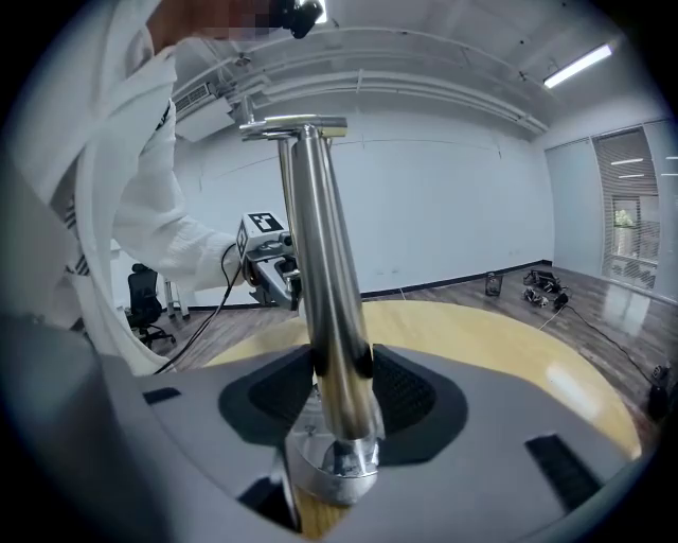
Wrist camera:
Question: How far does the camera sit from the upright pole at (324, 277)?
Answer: about 8.1 cm

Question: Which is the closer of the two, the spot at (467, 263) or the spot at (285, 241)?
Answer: the spot at (285, 241)

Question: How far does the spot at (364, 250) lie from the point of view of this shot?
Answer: about 211.5 cm

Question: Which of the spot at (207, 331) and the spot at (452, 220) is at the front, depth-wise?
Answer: the spot at (207, 331)

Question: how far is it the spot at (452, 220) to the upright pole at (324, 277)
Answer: about 258.7 cm

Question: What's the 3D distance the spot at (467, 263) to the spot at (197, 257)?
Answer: about 288.3 cm

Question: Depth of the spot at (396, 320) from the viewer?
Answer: about 30.3 cm

